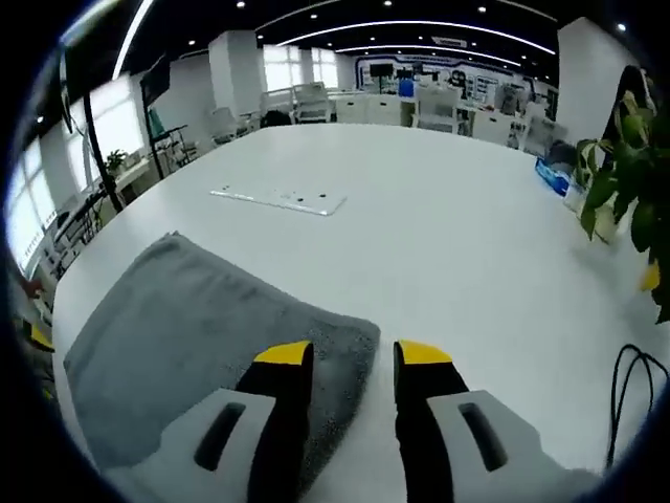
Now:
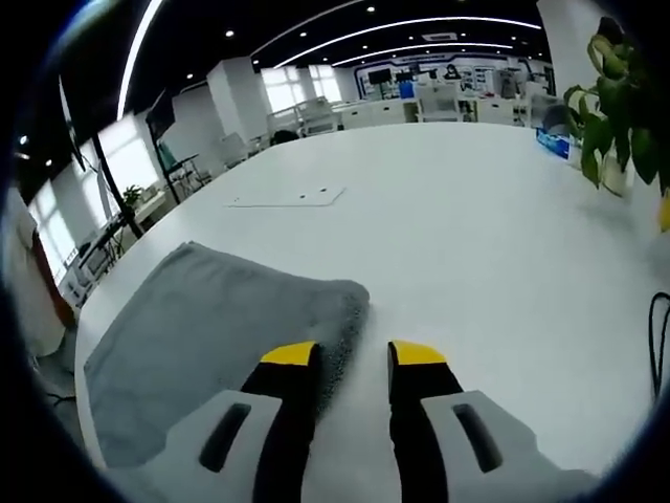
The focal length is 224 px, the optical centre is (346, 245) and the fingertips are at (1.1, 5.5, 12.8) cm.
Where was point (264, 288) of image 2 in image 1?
[263, 308]
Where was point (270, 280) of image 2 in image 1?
[271, 300]
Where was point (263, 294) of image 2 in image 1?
[262, 316]
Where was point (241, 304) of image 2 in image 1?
[237, 324]
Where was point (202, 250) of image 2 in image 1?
[189, 248]
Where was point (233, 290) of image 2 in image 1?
[229, 306]
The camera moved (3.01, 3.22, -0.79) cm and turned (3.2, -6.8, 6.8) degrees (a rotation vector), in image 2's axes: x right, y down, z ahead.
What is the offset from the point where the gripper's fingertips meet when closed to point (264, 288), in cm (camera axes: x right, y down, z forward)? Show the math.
Same point in image 1: (263, 308)
Lens distortion: too large to triangulate
Depth by eye ~ 17.7 cm
Right of the camera ~ -6.9 cm
Down from the camera ~ 3.6 cm
From the fingertips = (right, down, depth) - fingertips = (-6.9, 3.6, 17.7) - (1.1, 5.5, 12.8) = (-8.0, -1.9, 4.9) cm
Between the fingers? no
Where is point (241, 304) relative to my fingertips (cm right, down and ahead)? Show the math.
Same point in image 1: (237, 324)
Lens distortion: too large to triangulate
Depth by eye ~ 17.0 cm
Right of the camera ~ -9.0 cm
Down from the camera ~ 5.0 cm
From the fingertips = (right, down, depth) - fingertips = (-9.0, 5.0, 17.0) - (1.1, 5.5, 12.8) = (-10.1, -0.5, 4.2) cm
Between the fingers? no
